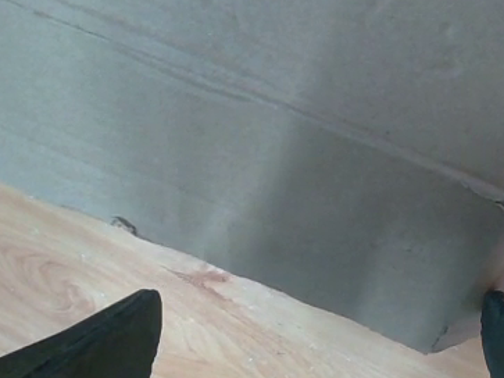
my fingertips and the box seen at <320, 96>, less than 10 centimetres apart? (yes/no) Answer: yes
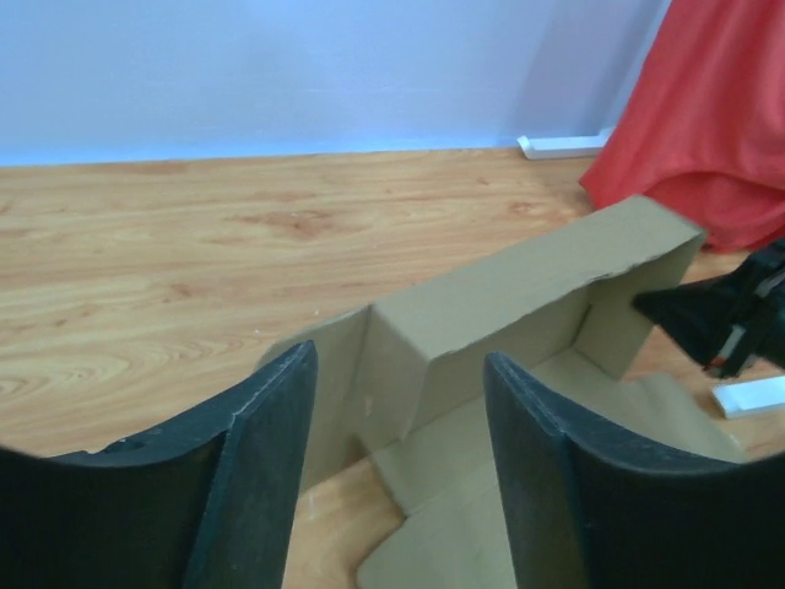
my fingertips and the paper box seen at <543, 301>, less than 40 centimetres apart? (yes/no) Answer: yes
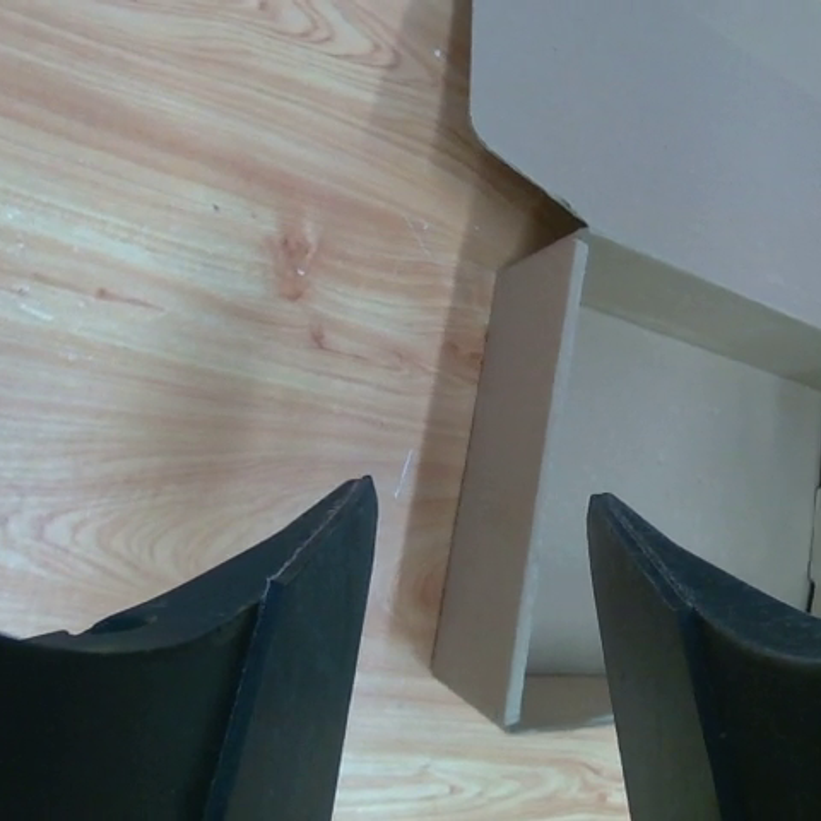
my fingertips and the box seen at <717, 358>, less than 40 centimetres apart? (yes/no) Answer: yes
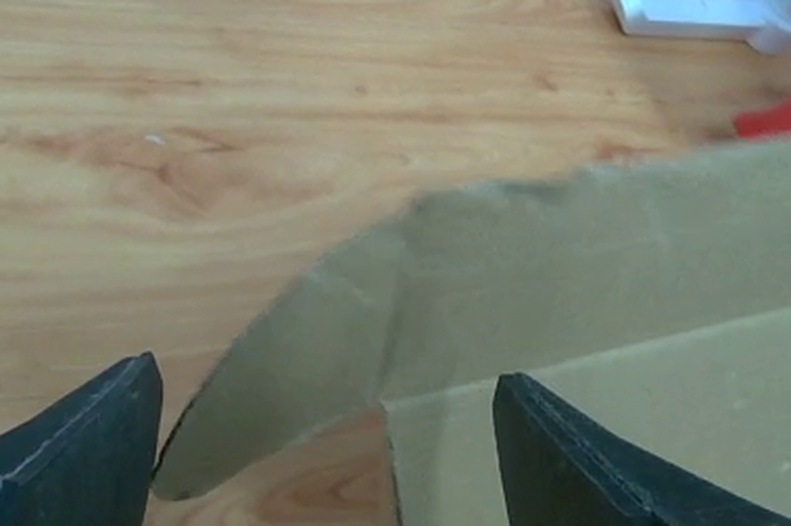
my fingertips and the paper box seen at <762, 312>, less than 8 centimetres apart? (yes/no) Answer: no
